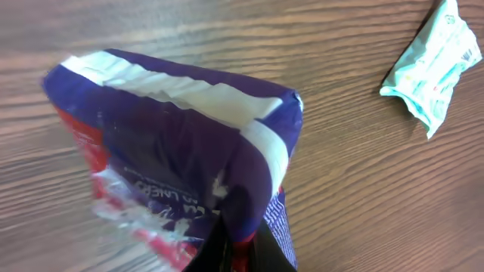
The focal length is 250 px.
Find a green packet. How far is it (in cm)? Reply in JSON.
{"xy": [442, 53], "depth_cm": 24.3}
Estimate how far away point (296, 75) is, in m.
0.22
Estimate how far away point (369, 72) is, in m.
0.25
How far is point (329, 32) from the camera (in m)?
0.23
